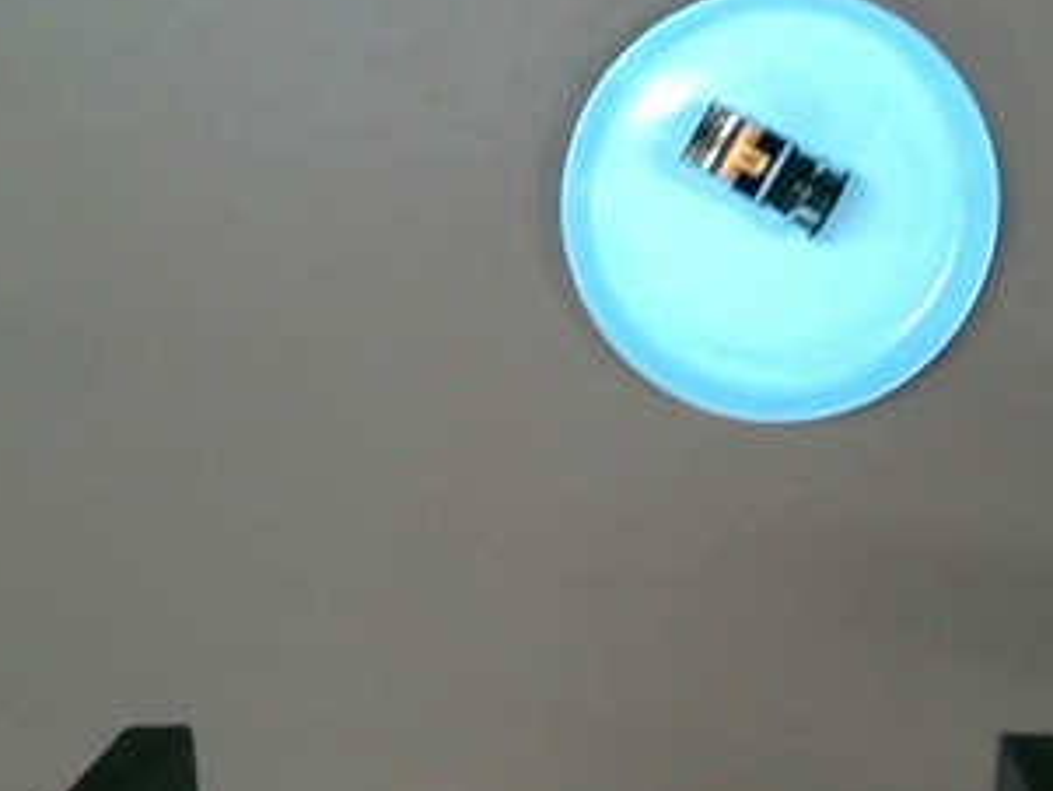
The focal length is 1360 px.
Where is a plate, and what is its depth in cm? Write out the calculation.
Pixel: (778, 337)
Endpoints: (561, 203), (1002, 203)
Apparent size = 1002 − 561 = 441 px
Real size ≈ 18.8 cm
Depth = focal length × real size / apparent size = 1360 × 18.8 / 441 = 58.0 cm
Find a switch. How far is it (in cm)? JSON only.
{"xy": [771, 166], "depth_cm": 55.9}
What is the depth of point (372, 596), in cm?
62.3
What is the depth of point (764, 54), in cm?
58.1
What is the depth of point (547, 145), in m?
0.600
